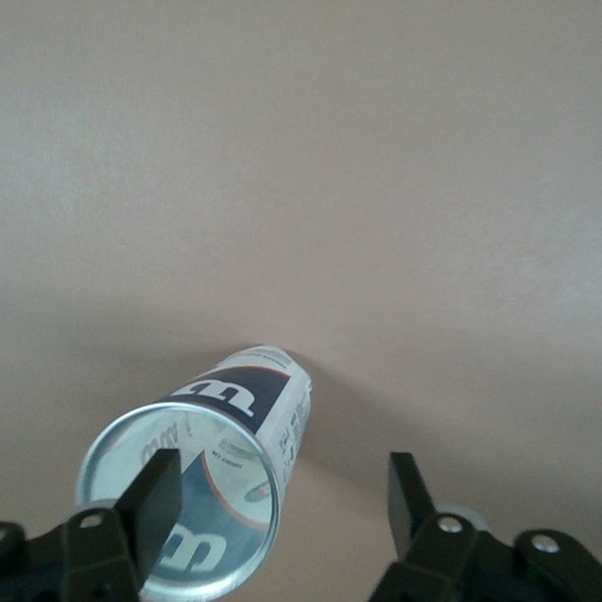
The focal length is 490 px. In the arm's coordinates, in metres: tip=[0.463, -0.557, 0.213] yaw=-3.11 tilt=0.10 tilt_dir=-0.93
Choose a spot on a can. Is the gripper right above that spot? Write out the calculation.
Can: pixel (233, 423)
Where the gripper would land: (318, 384)
Offset right in the image ≈ -0.022 m
Offset up in the image ≈ 0.018 m, after correcting for the viewing angle (in raw pixels, the point is below the landing spot)
Image right, in the arm's axes = (cos(yaw), sin(yaw)) = (cos(-3.11), sin(-3.11)) = (-1.000, -0.032)
Image up, in the arm's axes = (-sin(yaw), cos(yaw)) = (0.032, -1.000)
Move = offset right × image right + offset up × image up = -0.022 × (-1.000, -0.032) + 0.018 × (0.032, -1.000) = (0.023, -0.017) m
Target = tip + move = (0.463, -0.557) + (0.023, -0.017) = (0.486, -0.574) m
Length of the move = √(0.023² + (-0.017)²) = 0.029 m
Lined up (within 0.02 m)? 0.029 ≥ 0.02, so no
